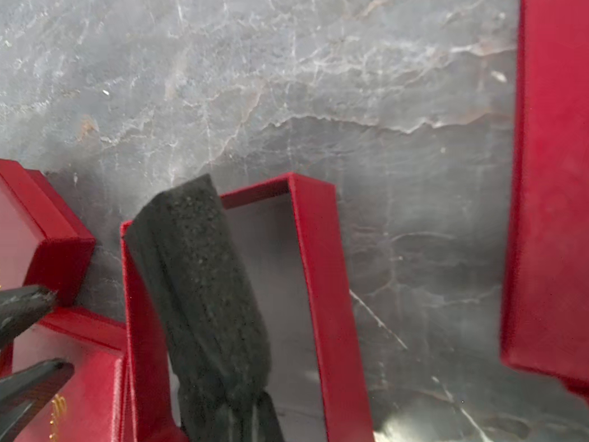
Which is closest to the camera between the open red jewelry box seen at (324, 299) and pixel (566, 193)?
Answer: pixel (566, 193)
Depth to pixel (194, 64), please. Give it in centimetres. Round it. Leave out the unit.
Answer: 17
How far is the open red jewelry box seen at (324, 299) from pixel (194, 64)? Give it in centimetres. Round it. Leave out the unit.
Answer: 12
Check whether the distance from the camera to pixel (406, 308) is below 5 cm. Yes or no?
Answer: No.
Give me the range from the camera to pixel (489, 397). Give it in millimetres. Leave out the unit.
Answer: 118
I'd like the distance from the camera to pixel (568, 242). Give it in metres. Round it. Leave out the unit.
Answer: 0.09
